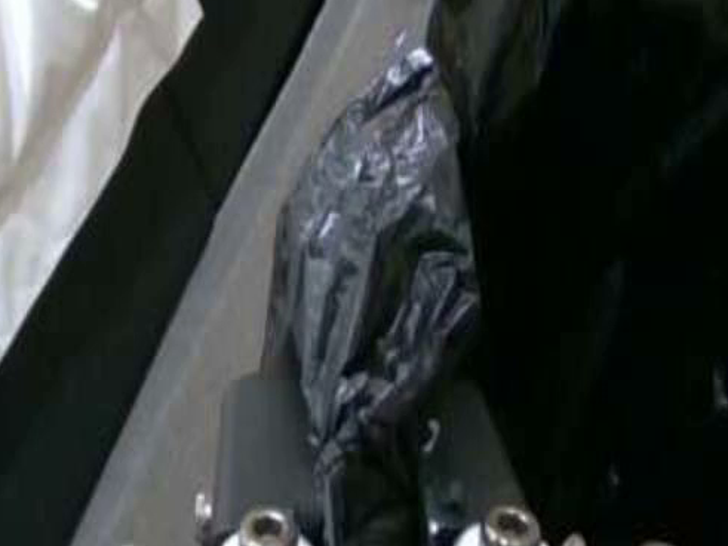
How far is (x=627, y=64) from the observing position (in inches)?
6.84

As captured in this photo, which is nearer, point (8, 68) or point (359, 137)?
point (359, 137)

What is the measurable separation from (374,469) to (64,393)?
35.8cm

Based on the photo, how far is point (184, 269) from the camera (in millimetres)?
530

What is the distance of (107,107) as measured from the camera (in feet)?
1.35

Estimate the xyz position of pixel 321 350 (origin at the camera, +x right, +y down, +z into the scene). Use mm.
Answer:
(-7, 9, 114)

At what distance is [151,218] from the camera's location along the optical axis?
1.665ft

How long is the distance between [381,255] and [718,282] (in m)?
0.14

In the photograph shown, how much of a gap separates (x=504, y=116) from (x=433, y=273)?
0.04m

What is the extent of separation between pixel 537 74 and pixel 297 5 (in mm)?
629

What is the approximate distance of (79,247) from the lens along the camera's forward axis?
437mm

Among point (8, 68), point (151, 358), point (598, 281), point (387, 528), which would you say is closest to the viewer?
point (387, 528)

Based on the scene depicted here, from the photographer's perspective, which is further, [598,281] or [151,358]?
[151,358]

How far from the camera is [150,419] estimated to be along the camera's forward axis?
465 mm

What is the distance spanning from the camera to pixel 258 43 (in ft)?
2.20

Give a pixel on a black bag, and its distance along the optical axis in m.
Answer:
[722,204], 0.205 m

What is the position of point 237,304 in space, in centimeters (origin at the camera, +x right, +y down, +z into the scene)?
(-9.8, 1.8, 54.9)

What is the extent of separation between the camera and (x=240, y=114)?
0.63m
